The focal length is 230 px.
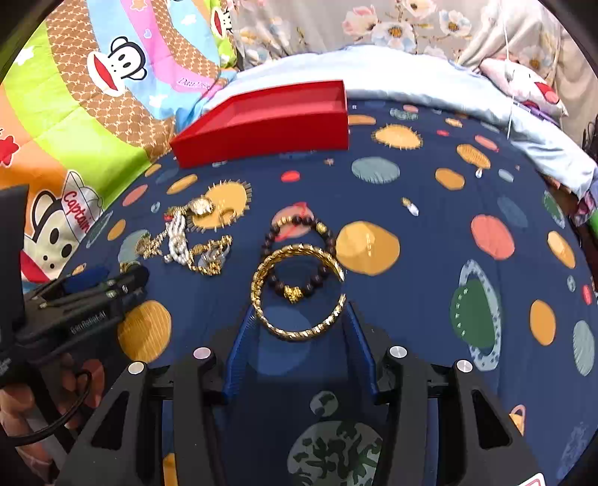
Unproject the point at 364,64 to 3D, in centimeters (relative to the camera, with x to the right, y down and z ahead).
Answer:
(24.0, -70.3, 63.1)

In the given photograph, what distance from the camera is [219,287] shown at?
15.6cm

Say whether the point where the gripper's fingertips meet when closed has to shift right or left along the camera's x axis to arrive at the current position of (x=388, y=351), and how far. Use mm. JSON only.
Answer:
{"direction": "right", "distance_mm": 31}

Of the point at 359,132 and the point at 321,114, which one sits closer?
the point at 321,114

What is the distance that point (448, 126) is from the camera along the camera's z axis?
0.287m

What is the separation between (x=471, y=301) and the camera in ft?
0.383

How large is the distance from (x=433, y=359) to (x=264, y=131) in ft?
0.879

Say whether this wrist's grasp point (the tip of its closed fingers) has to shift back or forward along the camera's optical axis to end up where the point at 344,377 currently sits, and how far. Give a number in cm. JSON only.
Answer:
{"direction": "back", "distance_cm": 2.2}

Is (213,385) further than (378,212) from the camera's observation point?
No

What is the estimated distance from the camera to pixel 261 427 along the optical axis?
94mm

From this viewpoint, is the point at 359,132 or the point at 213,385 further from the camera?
the point at 359,132

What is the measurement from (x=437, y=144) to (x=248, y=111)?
1.250 ft

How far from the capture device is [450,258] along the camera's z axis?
140 millimetres

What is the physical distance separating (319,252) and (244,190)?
12.4 cm

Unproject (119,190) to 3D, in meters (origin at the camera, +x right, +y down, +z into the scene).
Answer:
(-0.334, -0.113, 0.317)

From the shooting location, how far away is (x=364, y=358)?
0.078 meters

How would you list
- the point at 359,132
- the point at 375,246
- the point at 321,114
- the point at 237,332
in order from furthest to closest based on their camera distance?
the point at 359,132 > the point at 321,114 > the point at 375,246 > the point at 237,332

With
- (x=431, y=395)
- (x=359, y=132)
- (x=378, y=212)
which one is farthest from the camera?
(x=359, y=132)

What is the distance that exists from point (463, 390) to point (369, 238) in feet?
0.408

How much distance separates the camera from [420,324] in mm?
117

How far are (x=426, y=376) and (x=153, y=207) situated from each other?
307 mm

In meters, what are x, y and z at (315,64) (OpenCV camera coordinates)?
(0.058, -0.751, 0.703)

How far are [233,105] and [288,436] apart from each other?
0.538 meters

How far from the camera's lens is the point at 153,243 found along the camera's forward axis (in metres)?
0.200

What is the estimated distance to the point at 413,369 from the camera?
6.5 centimetres

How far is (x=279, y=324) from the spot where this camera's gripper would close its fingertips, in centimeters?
1.6

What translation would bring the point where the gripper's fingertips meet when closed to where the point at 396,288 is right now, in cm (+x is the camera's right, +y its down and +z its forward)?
(5.8, -1.4, 0.5)
